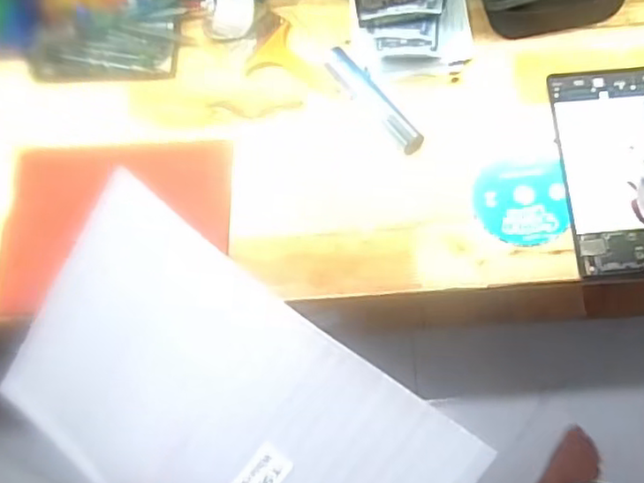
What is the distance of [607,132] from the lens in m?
0.677

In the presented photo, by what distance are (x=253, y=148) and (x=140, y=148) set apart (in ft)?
0.401

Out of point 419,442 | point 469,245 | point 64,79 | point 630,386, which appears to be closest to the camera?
point 419,442

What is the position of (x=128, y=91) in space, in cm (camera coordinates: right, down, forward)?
(-22.4, -17.6, 78.1)

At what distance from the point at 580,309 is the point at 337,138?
69.4 centimetres

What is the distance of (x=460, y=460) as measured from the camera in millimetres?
340

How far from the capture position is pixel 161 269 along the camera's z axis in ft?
1.196

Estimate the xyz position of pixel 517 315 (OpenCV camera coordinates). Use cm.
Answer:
(38.3, 14.5, 119.8)

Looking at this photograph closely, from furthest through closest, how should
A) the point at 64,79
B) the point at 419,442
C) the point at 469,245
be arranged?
the point at 64,79, the point at 469,245, the point at 419,442

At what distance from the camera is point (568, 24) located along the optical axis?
0.693 metres

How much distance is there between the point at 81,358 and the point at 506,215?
1.474ft

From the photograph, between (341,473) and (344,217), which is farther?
(344,217)

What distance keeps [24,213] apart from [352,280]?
1.158 ft

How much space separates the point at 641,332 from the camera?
45.06 inches

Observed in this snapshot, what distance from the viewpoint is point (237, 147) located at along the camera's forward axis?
2.441ft

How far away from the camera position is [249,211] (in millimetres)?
712

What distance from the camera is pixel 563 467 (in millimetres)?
1184

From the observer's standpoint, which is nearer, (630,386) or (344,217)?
(344,217)

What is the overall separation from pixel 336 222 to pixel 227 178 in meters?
0.138

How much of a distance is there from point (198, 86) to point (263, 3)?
0.129m

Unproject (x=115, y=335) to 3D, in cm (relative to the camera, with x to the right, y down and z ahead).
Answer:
(-11.6, 5.4, 37.8)

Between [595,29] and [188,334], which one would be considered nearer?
[188,334]

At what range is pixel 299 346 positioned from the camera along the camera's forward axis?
343 millimetres
